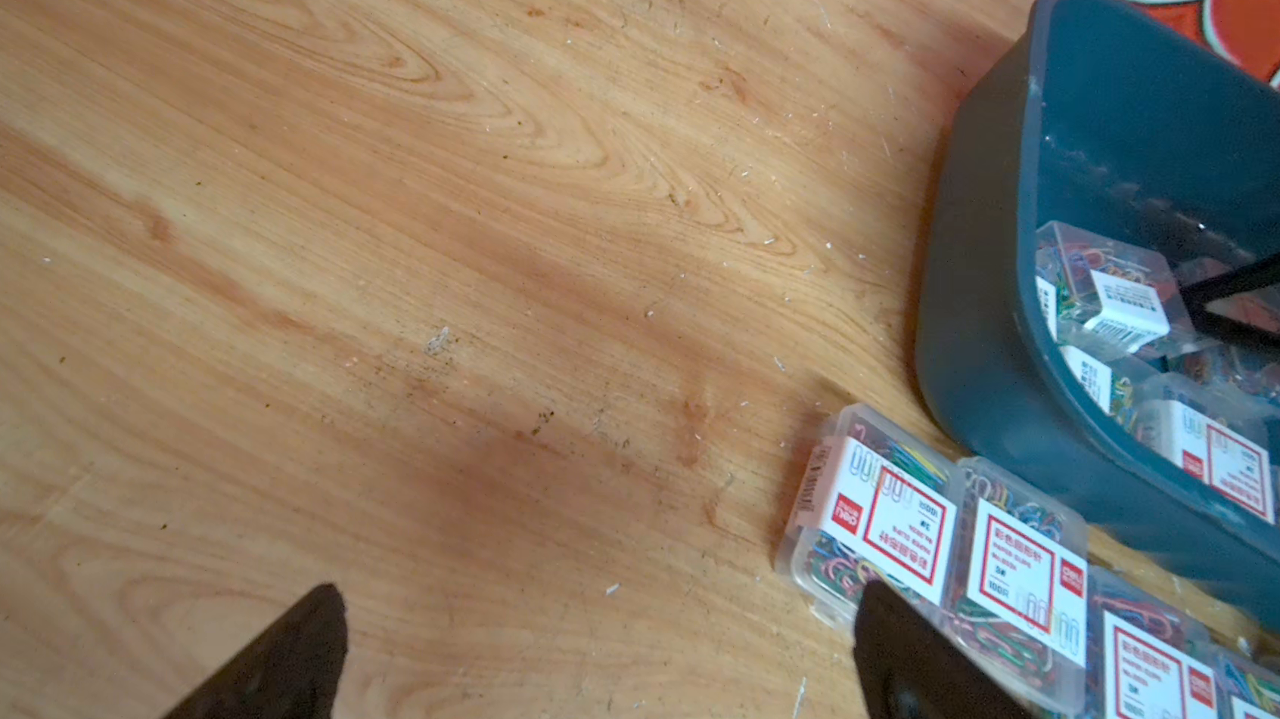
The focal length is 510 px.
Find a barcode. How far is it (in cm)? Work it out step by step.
Position in the image: (825, 447)
Edge pixels: (803, 512), (823, 443)
Apparent span = √((823 − 803)² + (512 − 443)²) = 72 px
True span ≈ 2.6 cm
Distance = focal length × true span ÷ apparent span = 510 × 2.6 ÷ 72 = 18.4 cm
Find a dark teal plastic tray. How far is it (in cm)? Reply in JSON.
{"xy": [1117, 133], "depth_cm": 29.6}
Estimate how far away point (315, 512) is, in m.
0.164
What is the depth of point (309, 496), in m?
0.165
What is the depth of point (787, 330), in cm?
22.9
